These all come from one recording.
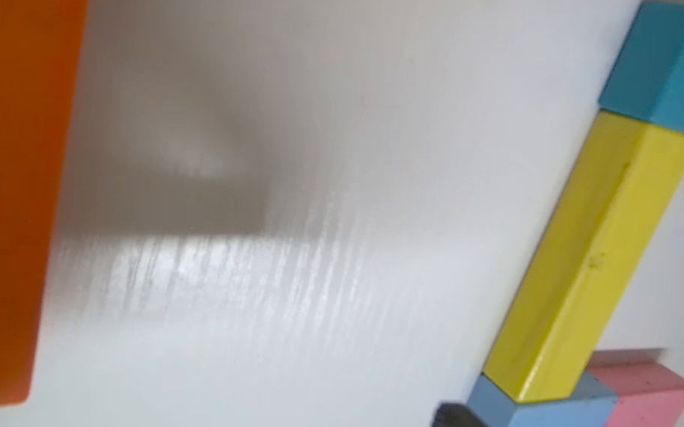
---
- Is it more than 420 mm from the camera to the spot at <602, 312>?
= No.
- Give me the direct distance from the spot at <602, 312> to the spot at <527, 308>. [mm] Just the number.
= 24
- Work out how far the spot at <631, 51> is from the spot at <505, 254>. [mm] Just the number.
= 64
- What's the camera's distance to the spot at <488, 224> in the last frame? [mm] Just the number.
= 165
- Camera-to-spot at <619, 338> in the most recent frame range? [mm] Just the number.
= 244
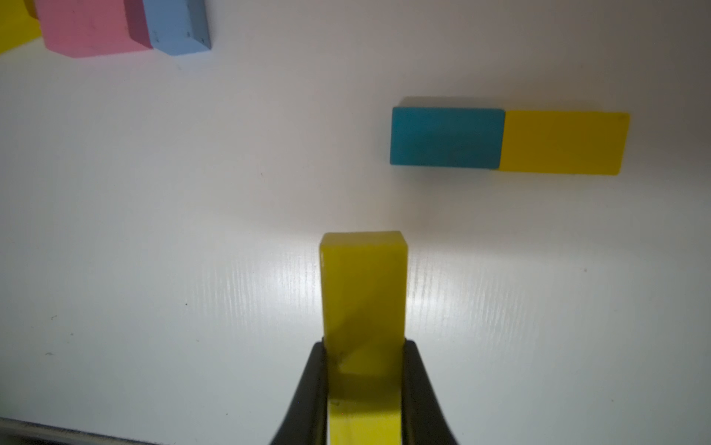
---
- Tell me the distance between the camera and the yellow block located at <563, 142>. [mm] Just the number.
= 134
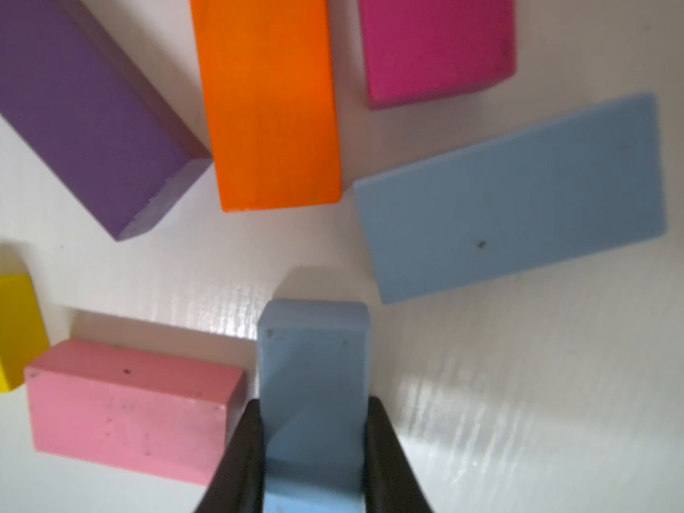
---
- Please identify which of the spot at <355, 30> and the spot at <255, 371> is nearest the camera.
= spot at <355, 30>
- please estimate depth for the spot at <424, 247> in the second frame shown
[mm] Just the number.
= 163
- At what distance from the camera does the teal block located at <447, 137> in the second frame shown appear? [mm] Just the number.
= 139
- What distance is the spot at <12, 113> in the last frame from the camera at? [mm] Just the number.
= 63
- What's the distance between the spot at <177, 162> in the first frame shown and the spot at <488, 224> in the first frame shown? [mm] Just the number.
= 100
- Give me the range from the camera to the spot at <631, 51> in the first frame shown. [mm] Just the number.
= 162
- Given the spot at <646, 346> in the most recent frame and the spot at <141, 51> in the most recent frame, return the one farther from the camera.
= spot at <646, 346> in the most recent frame
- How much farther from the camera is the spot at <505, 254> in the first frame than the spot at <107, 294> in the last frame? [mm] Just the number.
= 88
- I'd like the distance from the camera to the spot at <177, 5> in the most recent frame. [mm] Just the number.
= 70
